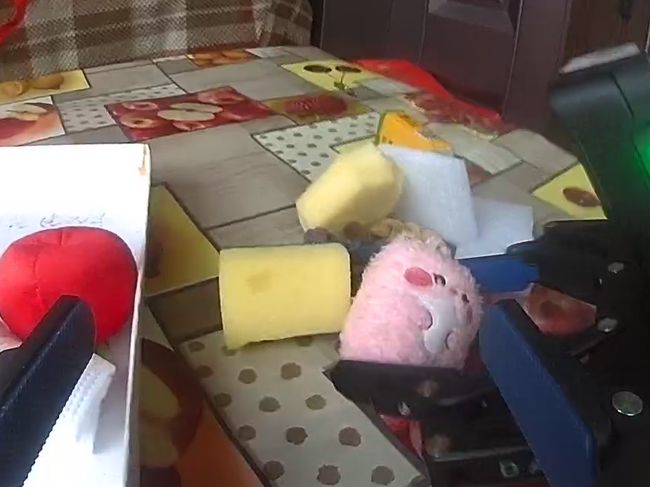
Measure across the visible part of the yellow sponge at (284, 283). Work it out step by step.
Real size ~ 4.2 cm
Edge pixels: (282, 246), (288, 337)
Apparent size = sqrt((288 - 282)**2 + (337 - 246)**2) = 91 px
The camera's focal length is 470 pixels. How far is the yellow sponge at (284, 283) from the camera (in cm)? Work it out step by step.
Distance = focal length * real size / apparent size = 470 * 4.2 / 91 = 21.7 cm
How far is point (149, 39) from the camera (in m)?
0.762
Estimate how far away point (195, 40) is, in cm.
79.1
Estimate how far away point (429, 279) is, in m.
0.178
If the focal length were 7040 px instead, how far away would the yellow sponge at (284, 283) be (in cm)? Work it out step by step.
Distance = focal length * real size / apparent size = 7040 * 4.2 / 91 = 324.9 cm
